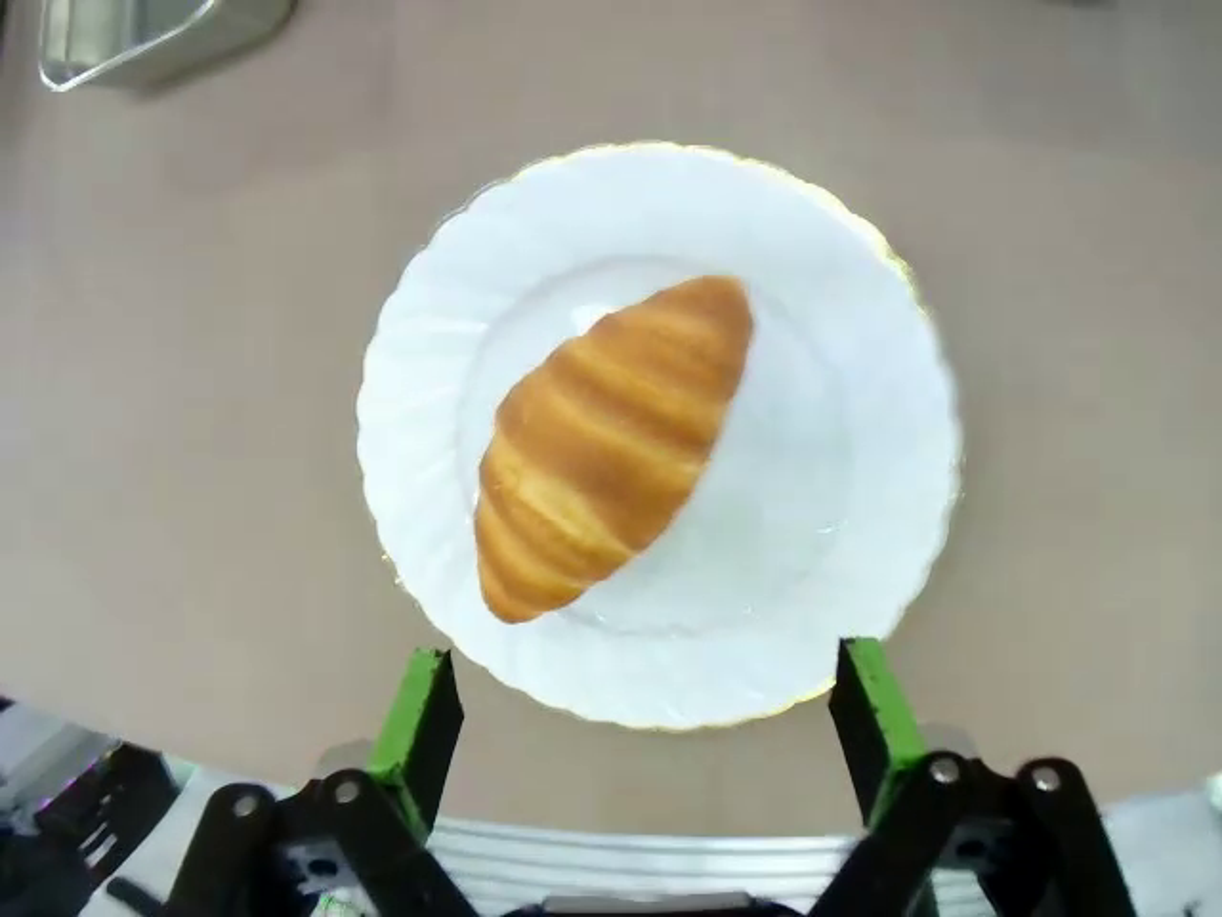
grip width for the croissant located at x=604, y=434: 65 mm
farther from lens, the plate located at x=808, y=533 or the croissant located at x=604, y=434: the plate
